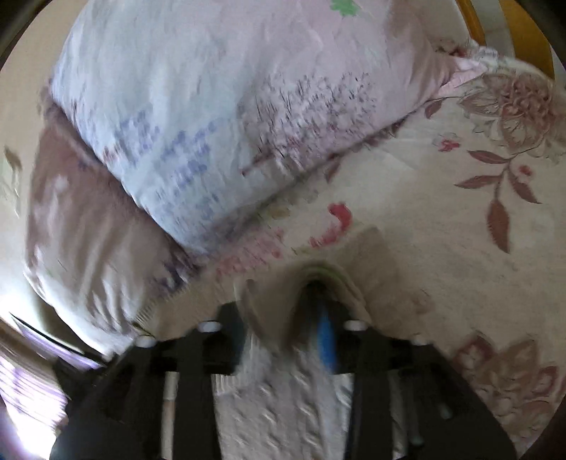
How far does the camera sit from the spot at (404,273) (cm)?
About 11.9 centimetres

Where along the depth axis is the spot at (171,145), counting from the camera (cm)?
About 16.4 centimetres

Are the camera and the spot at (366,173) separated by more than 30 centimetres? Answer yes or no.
No

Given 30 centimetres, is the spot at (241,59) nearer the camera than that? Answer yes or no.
Yes

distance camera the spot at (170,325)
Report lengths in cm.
About 23.2 centimetres

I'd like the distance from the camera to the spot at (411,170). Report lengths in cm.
About 14.9 centimetres

